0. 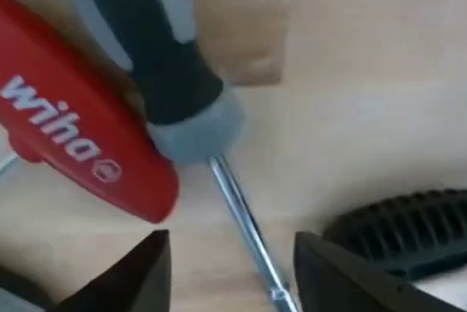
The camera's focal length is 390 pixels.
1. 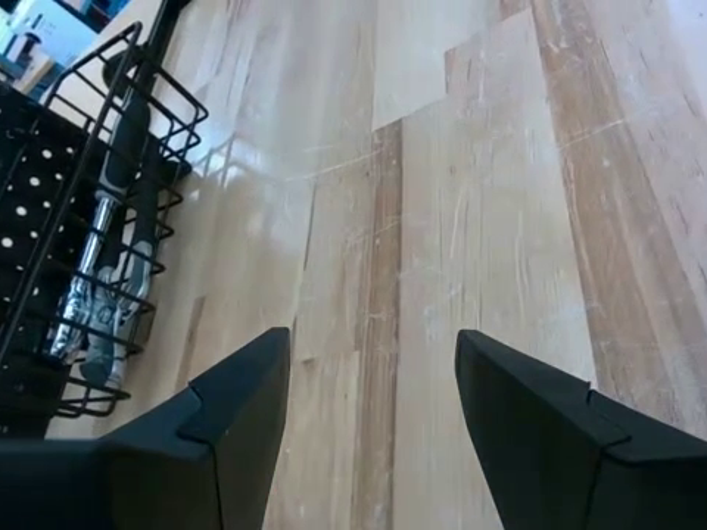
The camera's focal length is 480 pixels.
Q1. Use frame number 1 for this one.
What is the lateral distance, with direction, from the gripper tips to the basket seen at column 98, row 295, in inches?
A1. 6.4 inches to the left

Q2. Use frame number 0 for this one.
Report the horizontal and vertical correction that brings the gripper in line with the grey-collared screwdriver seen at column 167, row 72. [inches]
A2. 0.7 inches to the left; 1.9 inches up

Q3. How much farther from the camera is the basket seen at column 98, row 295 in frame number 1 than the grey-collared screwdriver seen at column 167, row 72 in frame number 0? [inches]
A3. 9.0 inches

